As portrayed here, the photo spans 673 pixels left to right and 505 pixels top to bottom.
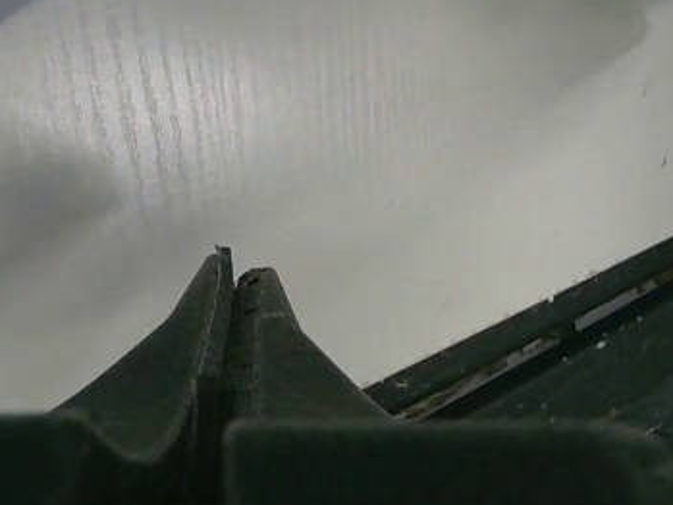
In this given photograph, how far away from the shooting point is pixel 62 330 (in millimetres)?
177

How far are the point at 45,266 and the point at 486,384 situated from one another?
0.18 m

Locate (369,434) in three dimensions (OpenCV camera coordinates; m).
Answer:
(0.001, 0.008, 0.035)

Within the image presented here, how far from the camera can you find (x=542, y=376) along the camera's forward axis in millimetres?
306

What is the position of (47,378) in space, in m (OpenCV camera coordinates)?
(-0.069, 0.030, 0.179)

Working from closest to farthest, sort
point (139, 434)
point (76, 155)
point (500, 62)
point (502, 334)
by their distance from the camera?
1. point (139, 434)
2. point (76, 155)
3. point (500, 62)
4. point (502, 334)

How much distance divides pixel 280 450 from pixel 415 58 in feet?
0.63

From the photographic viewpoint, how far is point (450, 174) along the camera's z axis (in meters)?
0.24

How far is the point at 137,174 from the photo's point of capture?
0.17 metres

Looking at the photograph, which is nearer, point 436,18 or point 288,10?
point 288,10

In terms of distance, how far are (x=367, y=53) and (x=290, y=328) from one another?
11.5 centimetres

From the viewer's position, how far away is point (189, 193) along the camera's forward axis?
0.606ft

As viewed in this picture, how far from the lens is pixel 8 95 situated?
152mm

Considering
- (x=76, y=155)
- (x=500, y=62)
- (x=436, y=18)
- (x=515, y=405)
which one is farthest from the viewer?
(x=515, y=405)

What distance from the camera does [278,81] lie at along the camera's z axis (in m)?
0.19

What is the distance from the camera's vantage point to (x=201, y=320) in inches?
4.33

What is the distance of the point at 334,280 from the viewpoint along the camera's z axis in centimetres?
22.2

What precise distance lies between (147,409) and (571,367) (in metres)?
0.26

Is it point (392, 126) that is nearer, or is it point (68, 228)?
point (68, 228)

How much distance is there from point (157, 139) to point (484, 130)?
11.0 cm

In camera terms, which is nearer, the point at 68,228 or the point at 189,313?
the point at 189,313

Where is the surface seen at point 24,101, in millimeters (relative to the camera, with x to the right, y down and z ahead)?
(-66, -32, 154)

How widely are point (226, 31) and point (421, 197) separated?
84mm
